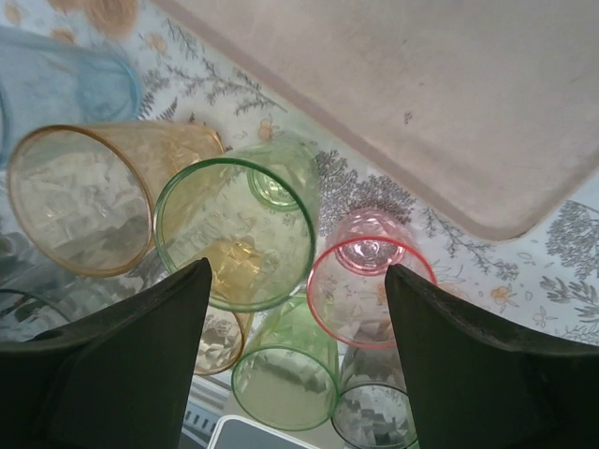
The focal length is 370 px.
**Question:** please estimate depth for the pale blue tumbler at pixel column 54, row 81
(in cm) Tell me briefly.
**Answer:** Close to 20.9 centimetres.

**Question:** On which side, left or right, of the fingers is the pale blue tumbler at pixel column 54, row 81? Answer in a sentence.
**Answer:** The answer is left.

